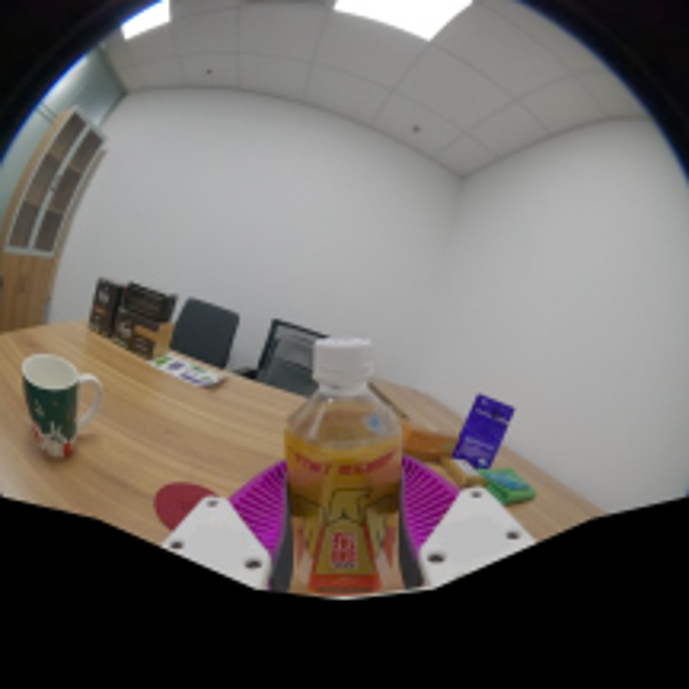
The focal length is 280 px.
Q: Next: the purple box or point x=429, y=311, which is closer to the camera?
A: the purple box
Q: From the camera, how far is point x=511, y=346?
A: 4.1 ft
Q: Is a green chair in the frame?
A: no
